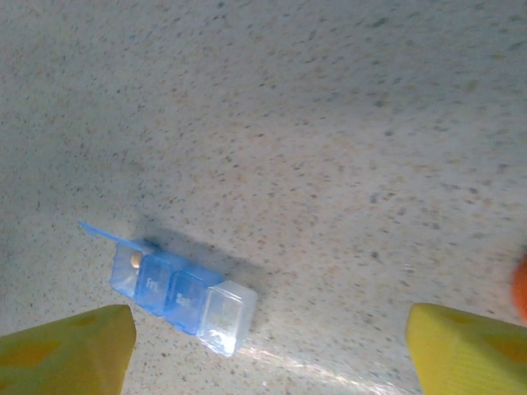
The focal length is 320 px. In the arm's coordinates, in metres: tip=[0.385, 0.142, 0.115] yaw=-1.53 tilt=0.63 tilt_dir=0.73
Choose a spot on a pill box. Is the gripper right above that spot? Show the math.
Pill box: pixel (176, 297)
Spot straight below the gripper: (344, 261)
Gap right in the image ≈ -0.107 m
Gap up in the image ≈ -0.028 m
Image right, in the arm's axes = (cos(yaw), sin(yaw)) = (cos(-1.53), sin(-1.53)) = (0.041, -0.999)
Image up, in the arm's axes = (-sin(yaw), cos(yaw)) = (0.999, 0.041)
Move = gap right × image right + gap up × image up = -0.107 × (0.041, -0.999) + (-0.028) × (0.999, 0.041) = (-0.032, 0.106) m
Target = tip + move = (0.385, 0.142) + (-0.032, 0.106) = (0.353, 0.248) m
Length of the move = √((-0.032)² + 0.106²) = 0.111 m
Lined up (within 0.02 m)? 0.111 ≥ 0.02, so no
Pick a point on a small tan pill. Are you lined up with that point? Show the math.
Small tan pill: pixel (135, 260)
Spot straight below the gripper: (344, 261)
Gap right in the image ≈ -0.156 m
Gap up in the image ≈ -0.009 m
Image right, in the arm's axes = (cos(yaw), sin(yaw)) = (cos(-1.53), sin(-1.53)) = (0.041, -0.999)
Image up, in the arm's axes = (-sin(yaw), cos(yaw)) = (0.999, 0.041)
Move = gap right × image right + gap up × image up = -0.156 × (0.041, -0.999) + (-0.009) × (0.999, 0.041) = (-0.015, 0.155) m
Target = tip + move = (0.385, 0.142) + (-0.015, 0.155) = (0.370, 0.297) m
Length of the move = √((-0.015)² + 0.155²) = 0.156 m
Lined up (within 0.02 m)? 0.156 ≥ 0.02, so no
